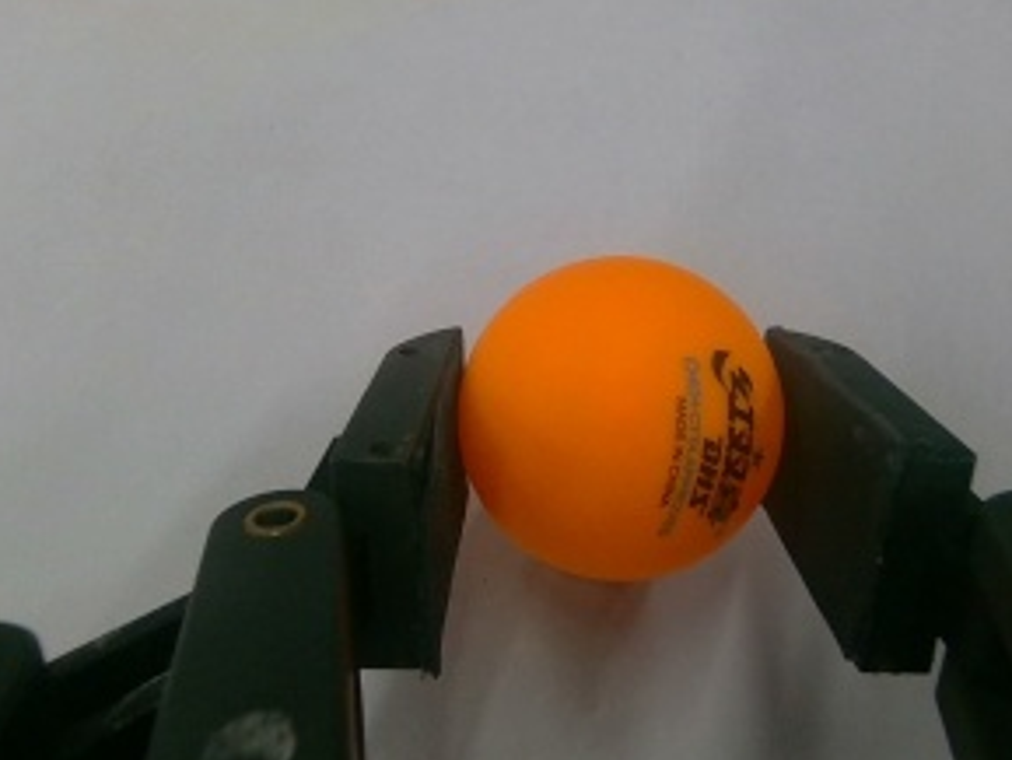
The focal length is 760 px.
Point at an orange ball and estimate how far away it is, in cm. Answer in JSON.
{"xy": [621, 394], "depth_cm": 7.5}
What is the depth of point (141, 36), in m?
0.158
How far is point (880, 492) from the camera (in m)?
0.074
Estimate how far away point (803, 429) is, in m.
0.089
